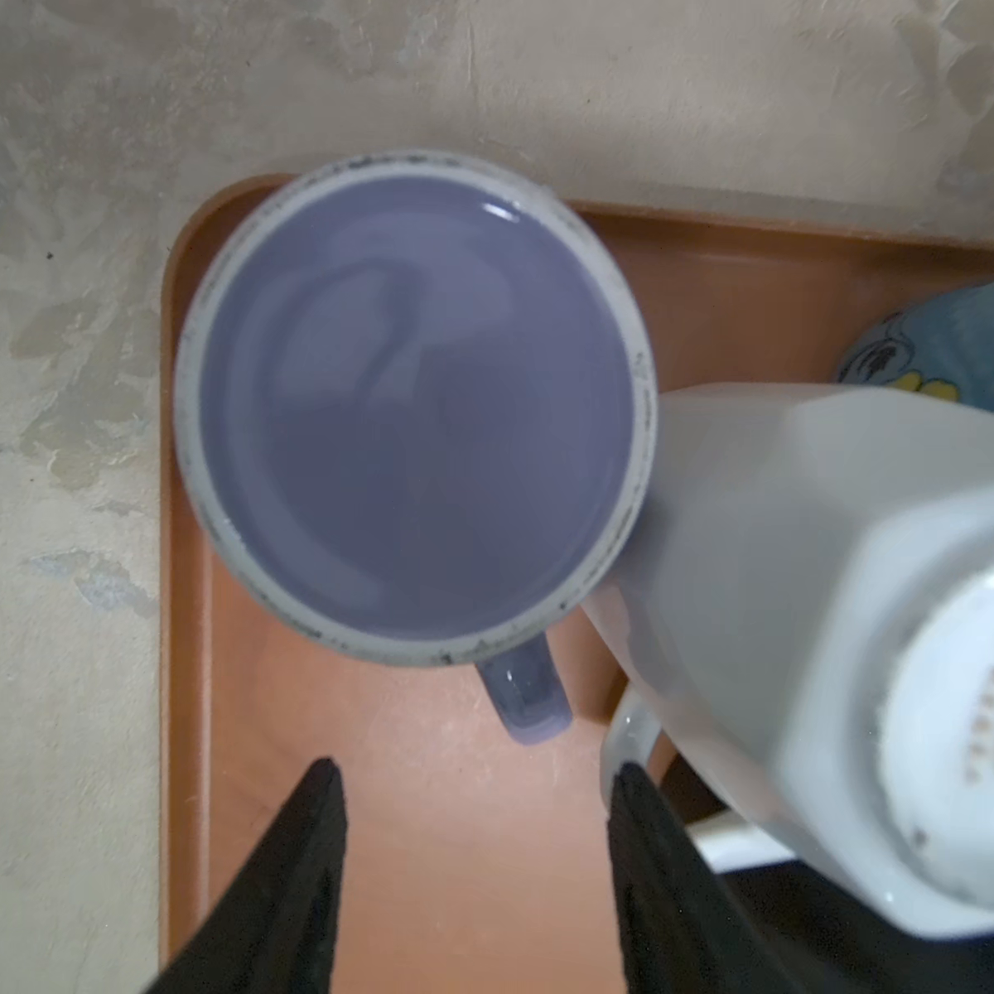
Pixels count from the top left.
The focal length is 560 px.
[request] The white mug at x=915, y=619 is the destination. Which way should the lilac mug at x=418, y=395 be pushed: left or right?
[reply] Right.
[request] Is the lilac mug at x=418, y=395 too wide for the robot's fingers, which open to 3 centimeters?
[reply] Yep.
[request] To reach the lilac mug at x=418, y=395 in this image, which way should the white mug at x=915, y=619 go vertically?
[reply] Up.
